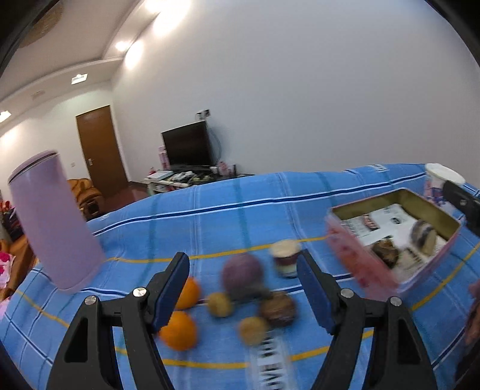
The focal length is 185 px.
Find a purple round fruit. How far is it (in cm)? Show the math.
Pixel: (241, 275)
Edges: (221, 284), (264, 272)
Span in the image = sqrt((264 - 221)^2 + (284 - 272)^2) = 45 px
Physical span: about 4.3 cm
Depth = focal length * physical span / span in the image = 185 * 4.3 / 45 = 17.7 cm
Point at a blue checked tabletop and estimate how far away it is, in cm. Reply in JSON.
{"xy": [210, 222], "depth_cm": 29.3}
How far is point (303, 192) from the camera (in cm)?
30.3
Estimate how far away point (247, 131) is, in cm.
147.3
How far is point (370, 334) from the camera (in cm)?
10.9
